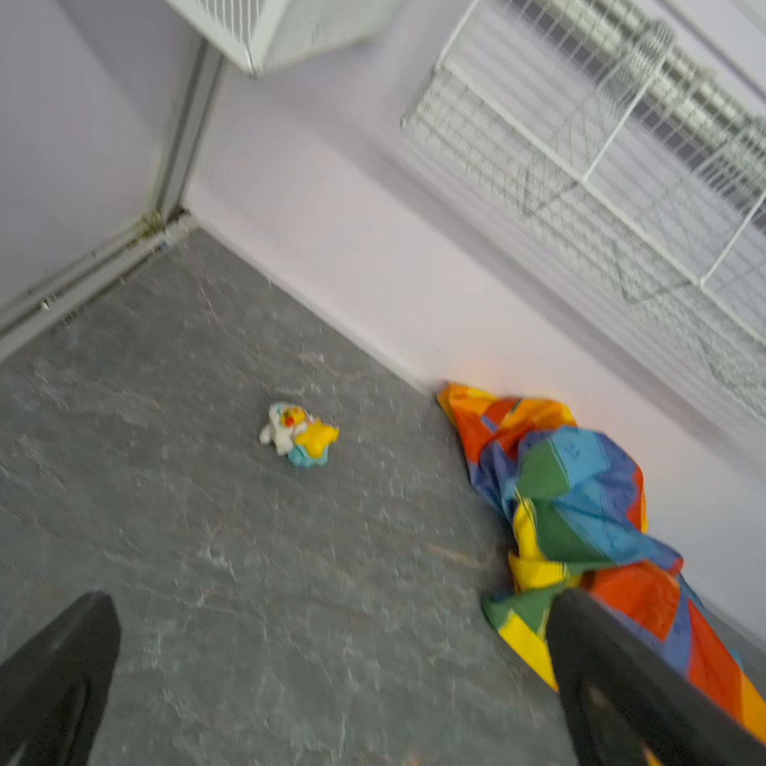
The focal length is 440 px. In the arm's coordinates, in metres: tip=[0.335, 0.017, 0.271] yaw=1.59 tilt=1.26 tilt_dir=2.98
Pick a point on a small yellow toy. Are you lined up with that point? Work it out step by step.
Small yellow toy: pixel (300, 436)
Where the gripper would land, going straight down: (99, 741)
Offset right in the image ≈ 0.099 m
Offset up in the image ≈ 0.200 m
Image right, in the arm's axes = (cos(yaw), sin(yaw)) = (cos(1.59), sin(1.59)) = (-0.019, 1.000)
Image up, in the arm's axes = (-sin(yaw), cos(yaw)) = (-1.000, -0.019)
Move = offset right * image right + offset up * image up = 0.099 * (-0.019, 1.000) + 0.200 * (-1.000, -0.019) = (-0.202, 0.095) m
Target = tip + move = (0.335, 0.017) + (-0.202, 0.095) = (0.133, 0.112) m
Distance to move = sqrt((-0.202)^2 + 0.095^2) = 0.223 m
Lined up (within 0.02 m)? 0.223 >= 0.02, so no
